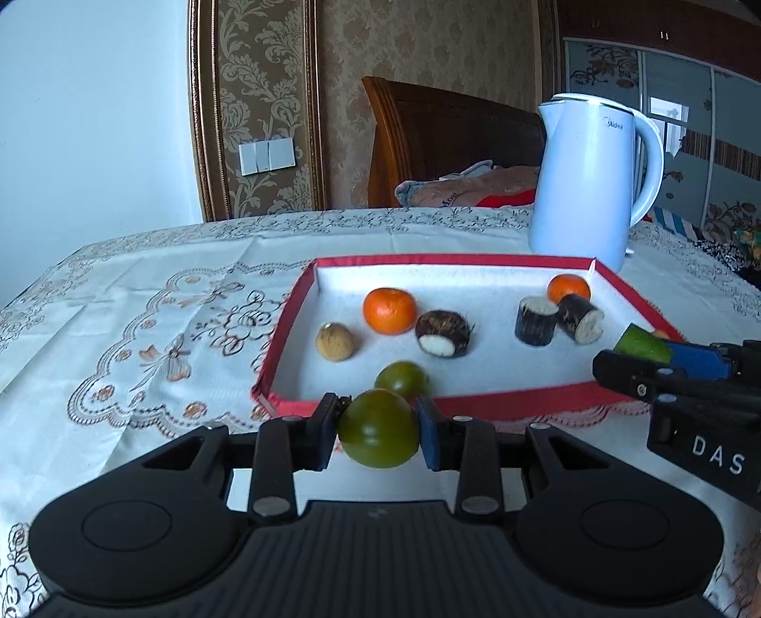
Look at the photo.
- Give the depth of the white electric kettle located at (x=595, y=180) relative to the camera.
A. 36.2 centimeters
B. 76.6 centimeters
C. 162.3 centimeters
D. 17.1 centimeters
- A
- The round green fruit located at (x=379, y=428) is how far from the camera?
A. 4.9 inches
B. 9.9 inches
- A
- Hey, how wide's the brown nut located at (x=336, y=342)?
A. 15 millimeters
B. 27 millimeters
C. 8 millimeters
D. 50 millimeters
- B
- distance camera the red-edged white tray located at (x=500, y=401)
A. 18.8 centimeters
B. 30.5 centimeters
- A
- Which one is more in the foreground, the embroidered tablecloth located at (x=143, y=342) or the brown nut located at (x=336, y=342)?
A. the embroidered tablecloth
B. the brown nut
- B
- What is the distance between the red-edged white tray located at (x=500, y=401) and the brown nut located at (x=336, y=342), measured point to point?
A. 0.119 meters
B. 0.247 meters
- A
